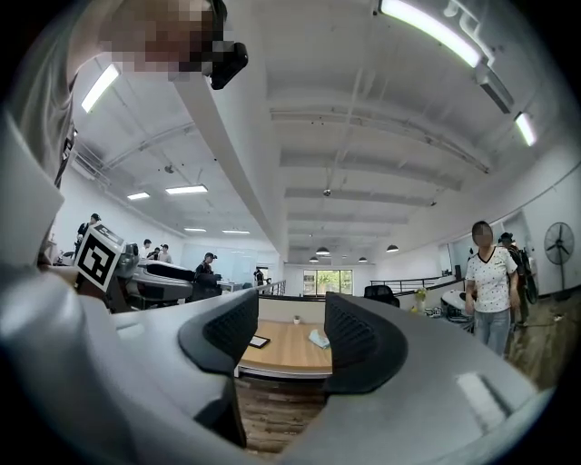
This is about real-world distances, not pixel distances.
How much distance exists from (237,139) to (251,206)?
102.3 centimetres

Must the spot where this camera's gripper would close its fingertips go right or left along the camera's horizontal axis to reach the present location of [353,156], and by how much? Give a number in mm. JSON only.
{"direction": "right", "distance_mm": 1407}

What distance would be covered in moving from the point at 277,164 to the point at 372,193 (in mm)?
3173

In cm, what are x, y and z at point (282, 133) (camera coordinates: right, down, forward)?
(-12.5, -178.6, 228.5)

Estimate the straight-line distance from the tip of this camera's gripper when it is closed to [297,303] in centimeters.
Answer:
149.7

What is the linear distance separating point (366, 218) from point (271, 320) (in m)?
5.166

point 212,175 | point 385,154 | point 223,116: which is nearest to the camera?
point 223,116

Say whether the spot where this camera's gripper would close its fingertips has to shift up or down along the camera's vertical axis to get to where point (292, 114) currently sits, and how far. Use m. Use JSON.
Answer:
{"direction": "up", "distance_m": 1.767}

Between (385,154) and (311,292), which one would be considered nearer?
(385,154)

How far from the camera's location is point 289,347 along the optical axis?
773 mm

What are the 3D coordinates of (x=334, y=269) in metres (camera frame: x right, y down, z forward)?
(2.169, 1.993, 6.283)

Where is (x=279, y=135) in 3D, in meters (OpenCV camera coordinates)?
(-0.197, -1.768, 2.345)

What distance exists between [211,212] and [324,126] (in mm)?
5247

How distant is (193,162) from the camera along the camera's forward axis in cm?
279.6

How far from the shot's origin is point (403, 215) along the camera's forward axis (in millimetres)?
4646

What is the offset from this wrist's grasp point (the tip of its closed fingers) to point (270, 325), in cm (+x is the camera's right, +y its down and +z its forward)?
(-17.5, 91.3, 107.8)

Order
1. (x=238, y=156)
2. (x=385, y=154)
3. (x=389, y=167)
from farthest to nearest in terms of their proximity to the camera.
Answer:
(x=389, y=167) > (x=385, y=154) > (x=238, y=156)

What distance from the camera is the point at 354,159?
2720 mm

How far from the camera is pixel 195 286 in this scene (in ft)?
5.427

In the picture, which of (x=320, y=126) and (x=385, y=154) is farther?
(x=385, y=154)

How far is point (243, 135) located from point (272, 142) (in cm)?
117.2

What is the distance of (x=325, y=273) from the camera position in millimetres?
6288

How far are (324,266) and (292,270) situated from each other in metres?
1.543

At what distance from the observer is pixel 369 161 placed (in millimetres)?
2698

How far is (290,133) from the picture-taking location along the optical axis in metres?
2.274

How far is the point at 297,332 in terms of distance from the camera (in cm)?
104.1

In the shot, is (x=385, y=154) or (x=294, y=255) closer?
(x=385, y=154)
